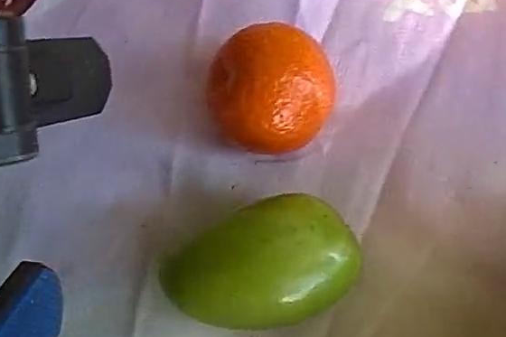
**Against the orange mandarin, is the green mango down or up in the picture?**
down

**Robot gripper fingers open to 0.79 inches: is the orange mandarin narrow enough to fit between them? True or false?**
false

